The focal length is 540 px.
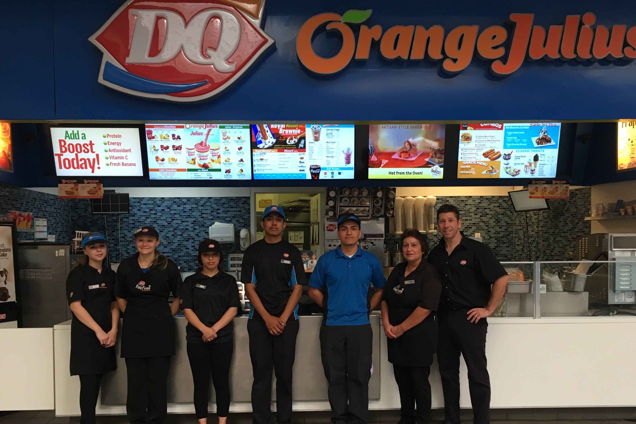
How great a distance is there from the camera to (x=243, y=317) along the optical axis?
157 inches

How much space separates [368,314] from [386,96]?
1.63 meters

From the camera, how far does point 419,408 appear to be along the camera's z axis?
3.68 meters

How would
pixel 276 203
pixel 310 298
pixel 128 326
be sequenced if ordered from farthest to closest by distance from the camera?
pixel 276 203 > pixel 310 298 > pixel 128 326

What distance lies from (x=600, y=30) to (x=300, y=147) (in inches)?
118

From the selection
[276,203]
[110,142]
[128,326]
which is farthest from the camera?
[276,203]

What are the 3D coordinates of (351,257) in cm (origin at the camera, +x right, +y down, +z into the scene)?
(23, 32, 372)

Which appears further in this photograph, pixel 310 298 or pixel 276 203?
pixel 276 203

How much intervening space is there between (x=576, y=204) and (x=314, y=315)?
434cm

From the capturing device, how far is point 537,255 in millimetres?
7026

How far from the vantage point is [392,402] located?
4.03m

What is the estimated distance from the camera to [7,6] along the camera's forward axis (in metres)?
3.80

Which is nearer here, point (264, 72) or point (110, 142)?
point (264, 72)

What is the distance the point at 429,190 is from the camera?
682 centimetres

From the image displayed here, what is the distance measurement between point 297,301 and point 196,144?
2.73 metres

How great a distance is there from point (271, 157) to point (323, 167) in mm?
586

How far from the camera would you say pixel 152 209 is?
6.97m

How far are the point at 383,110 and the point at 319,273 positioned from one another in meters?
1.31

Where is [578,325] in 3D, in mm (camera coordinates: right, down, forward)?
(1952, 849, 4052)

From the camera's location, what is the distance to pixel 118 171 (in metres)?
5.83

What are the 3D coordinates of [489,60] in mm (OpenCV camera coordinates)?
(1270, -1126, 4014)

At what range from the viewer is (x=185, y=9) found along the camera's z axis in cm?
384
